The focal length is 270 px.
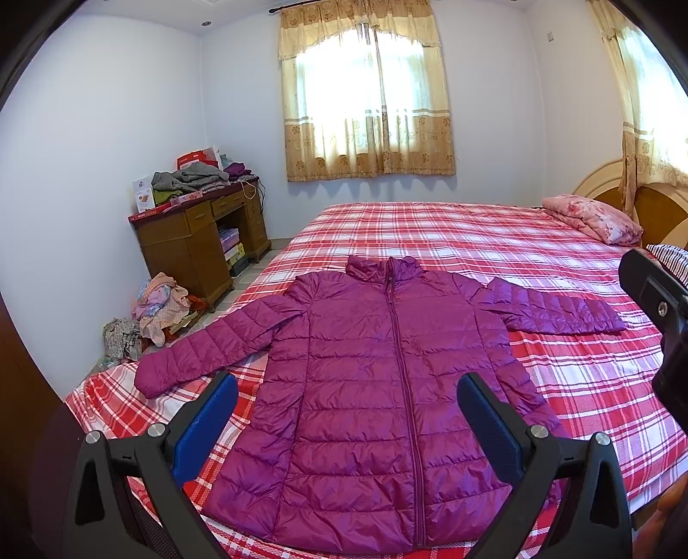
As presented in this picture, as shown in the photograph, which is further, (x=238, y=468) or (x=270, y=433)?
(x=270, y=433)

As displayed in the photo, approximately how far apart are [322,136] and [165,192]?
1.365 m

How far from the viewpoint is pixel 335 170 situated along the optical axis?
213.1cm

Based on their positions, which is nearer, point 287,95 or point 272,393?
point 272,393

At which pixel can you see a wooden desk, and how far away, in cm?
[194,241], 148.8 cm

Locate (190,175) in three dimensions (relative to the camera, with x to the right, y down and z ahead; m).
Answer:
(-1.178, -0.917, 1.601)

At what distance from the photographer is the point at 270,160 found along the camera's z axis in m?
2.178

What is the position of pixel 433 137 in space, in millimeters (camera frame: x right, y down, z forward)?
(744, -1330, 1844)

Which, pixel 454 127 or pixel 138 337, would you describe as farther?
pixel 454 127

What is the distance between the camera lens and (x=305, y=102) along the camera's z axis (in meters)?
1.822

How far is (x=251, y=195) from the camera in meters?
2.167

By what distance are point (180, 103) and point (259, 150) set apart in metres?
0.998

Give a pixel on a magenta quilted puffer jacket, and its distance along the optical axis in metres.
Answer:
(379,365), 0.387 metres

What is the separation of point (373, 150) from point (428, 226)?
135.6cm

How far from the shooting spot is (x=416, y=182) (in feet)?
6.960

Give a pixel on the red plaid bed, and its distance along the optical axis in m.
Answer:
[473,232], 0.921 m

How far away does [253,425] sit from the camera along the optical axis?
30.5 centimetres

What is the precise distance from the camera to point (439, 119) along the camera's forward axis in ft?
5.737

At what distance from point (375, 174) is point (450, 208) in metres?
1.005

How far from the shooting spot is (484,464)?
227mm
